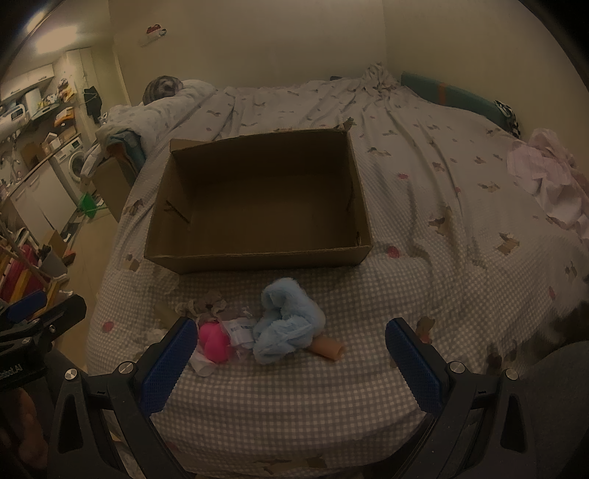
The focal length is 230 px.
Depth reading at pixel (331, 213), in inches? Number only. 14.0
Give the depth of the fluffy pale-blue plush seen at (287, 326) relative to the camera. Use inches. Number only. 8.2
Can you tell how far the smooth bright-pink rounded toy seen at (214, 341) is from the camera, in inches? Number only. 8.7
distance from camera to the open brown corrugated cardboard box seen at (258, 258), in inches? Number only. 10.0
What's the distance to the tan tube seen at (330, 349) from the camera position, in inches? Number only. 9.0
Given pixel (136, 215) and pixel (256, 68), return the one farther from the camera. pixel (256, 68)
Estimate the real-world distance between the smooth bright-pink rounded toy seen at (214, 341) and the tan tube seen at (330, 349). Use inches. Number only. 4.9
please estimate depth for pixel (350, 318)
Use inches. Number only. 10.1
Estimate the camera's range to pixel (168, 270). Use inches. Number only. 13.1
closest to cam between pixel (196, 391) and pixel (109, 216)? pixel (196, 391)
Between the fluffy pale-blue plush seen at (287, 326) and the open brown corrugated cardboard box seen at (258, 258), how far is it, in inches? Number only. 3.4
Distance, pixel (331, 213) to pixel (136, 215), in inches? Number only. 18.4
